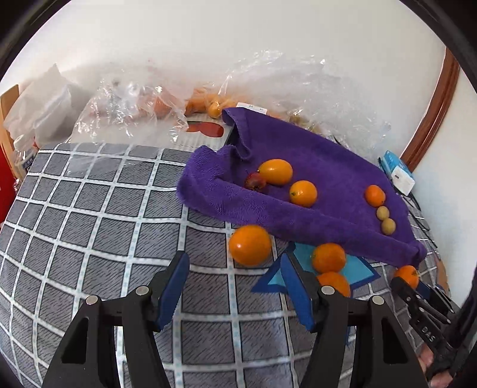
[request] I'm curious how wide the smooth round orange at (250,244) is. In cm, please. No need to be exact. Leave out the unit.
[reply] 3
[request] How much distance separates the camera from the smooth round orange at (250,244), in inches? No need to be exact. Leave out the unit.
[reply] 5
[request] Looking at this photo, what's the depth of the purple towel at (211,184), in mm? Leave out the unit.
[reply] 149
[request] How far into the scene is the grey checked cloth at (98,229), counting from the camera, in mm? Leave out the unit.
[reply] 130
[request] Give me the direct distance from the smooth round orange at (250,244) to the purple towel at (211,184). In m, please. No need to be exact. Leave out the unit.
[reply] 0.06
